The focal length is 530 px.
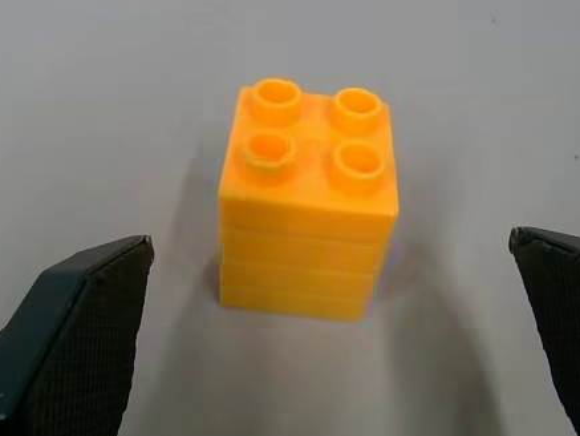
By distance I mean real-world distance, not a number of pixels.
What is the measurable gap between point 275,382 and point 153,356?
2.5cm

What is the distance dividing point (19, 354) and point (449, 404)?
8.1cm

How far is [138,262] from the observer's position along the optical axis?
0.313 ft

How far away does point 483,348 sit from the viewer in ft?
0.372

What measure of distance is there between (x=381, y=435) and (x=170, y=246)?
2.47 inches

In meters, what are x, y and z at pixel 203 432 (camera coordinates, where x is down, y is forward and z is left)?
(0.040, 0.097, 0.016)

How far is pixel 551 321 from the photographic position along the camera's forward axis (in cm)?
8.6

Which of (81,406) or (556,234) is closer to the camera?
(81,406)

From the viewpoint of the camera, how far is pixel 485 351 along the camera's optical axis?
113 millimetres

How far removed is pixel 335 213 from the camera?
0.303ft

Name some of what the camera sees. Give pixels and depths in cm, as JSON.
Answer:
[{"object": "yellow-orange cube", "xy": [308, 202], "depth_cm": 9.2}]

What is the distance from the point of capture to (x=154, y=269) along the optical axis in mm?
120

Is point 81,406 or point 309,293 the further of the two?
point 309,293

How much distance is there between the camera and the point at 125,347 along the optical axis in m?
0.085

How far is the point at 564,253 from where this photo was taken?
0.082 m

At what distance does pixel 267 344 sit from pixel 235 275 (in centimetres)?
1.6

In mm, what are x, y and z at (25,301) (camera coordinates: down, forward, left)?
(11, 68, 34)
